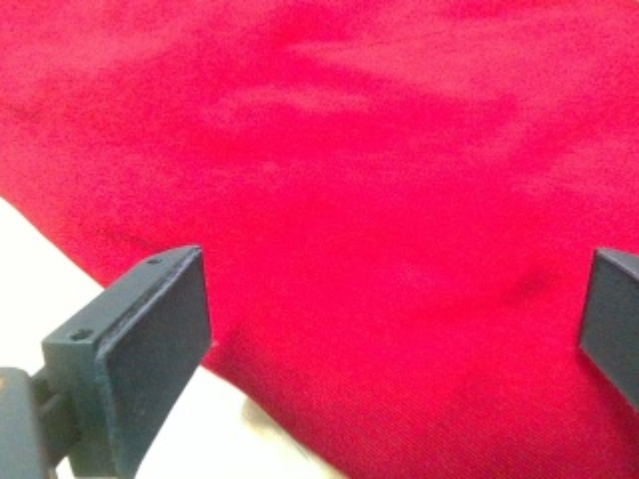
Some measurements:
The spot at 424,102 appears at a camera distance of 0.167 metres.
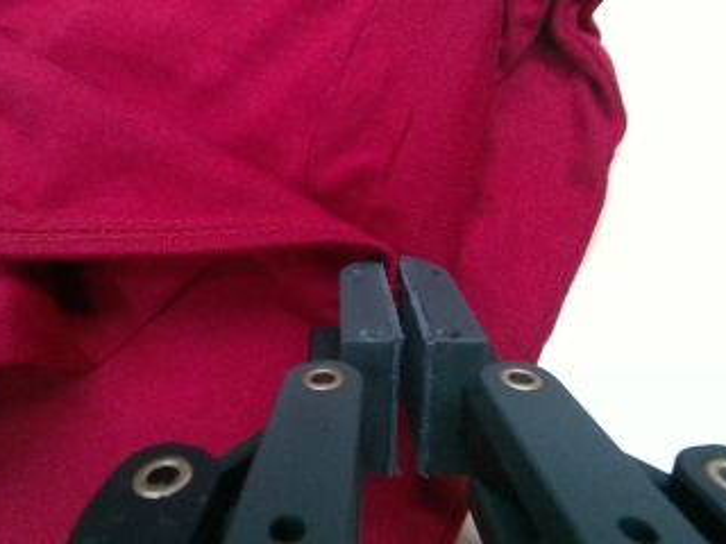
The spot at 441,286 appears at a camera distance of 0.093 metres.
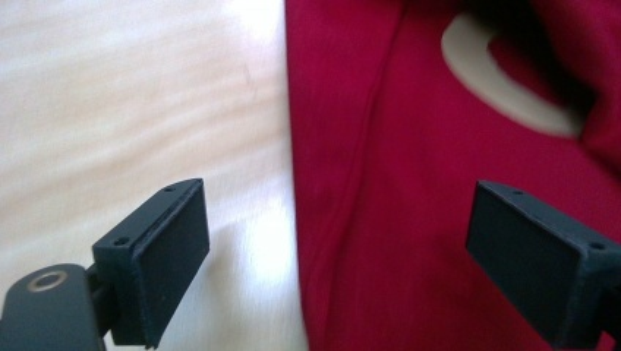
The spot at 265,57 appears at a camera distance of 0.157 metres.
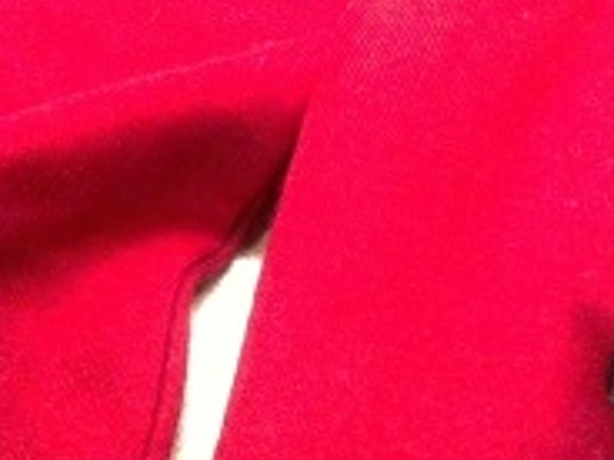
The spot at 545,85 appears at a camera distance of 0.111 metres.
